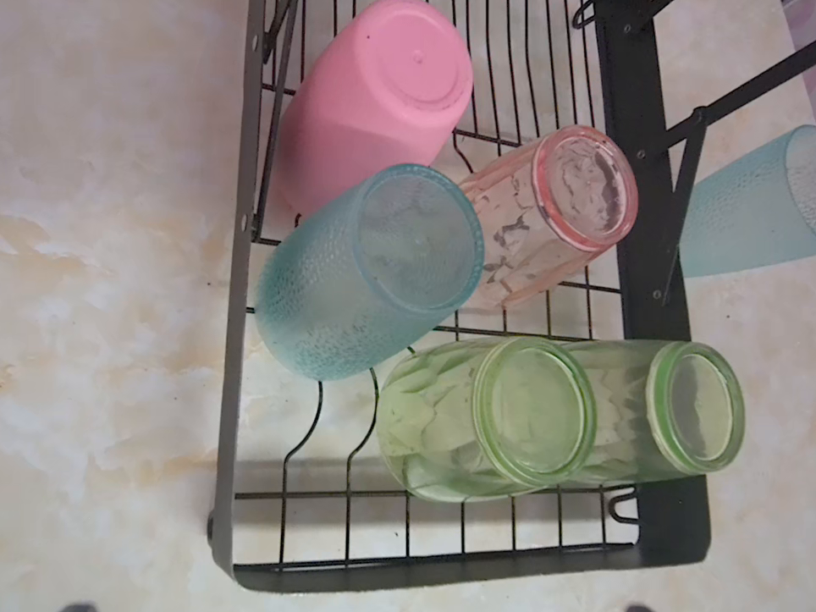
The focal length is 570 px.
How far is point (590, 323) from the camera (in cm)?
39.6
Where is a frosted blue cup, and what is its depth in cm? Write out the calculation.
Position in the image: (775, 211)
Edges: (753, 151), (781, 262)
Size in the image = sqrt((781 - 753)**2 + (262 - 151)**2) = 114 px
True size ~ 7.2 cm
Distance = focal length * true size / size in the image = 570 * 7.2 / 114 = 36.0 cm
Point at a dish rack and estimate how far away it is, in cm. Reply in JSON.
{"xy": [296, 475], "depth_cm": 32.0}
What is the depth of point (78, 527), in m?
0.278
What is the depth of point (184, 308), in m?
0.317
